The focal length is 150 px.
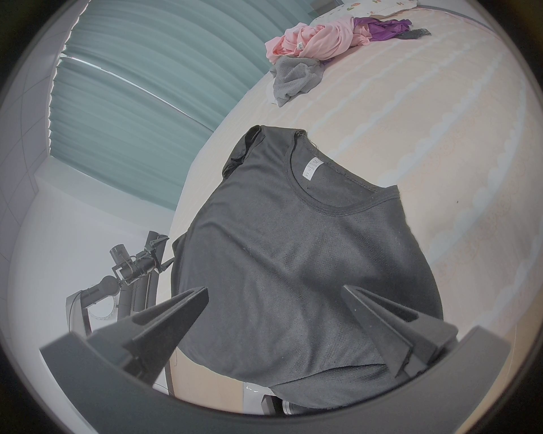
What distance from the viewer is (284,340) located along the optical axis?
0.128 m

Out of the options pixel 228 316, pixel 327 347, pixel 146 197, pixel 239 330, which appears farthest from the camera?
pixel 146 197

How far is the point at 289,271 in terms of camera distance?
0.153 metres

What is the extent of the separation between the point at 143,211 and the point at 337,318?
2740 millimetres

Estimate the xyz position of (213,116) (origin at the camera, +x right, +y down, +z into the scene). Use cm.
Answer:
(-59.0, -104.0, 126.6)

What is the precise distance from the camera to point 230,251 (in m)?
0.250

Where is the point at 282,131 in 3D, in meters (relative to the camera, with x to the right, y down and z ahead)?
(0.023, -0.167, 0.260)

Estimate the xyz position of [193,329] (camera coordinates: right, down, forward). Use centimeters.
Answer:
(-17.6, 25.4, 25.9)

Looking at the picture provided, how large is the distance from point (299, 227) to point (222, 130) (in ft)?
3.089

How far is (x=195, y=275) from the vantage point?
0.323 metres

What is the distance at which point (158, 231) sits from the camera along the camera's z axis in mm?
1952

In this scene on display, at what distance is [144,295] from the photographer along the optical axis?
1408 mm

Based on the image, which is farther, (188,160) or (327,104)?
(188,160)

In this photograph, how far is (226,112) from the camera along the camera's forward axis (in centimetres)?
125.9

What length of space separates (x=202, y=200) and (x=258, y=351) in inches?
18.79

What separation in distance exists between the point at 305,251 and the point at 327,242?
2.6 cm

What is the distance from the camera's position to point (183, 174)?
1764mm

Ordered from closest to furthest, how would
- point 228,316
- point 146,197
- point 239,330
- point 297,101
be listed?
point 239,330 < point 228,316 < point 297,101 < point 146,197

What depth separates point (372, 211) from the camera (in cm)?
11.7

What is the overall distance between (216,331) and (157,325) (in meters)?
0.229

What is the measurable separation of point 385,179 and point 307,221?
93 millimetres

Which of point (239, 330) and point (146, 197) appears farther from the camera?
point (146, 197)

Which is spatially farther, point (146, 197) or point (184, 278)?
point (146, 197)
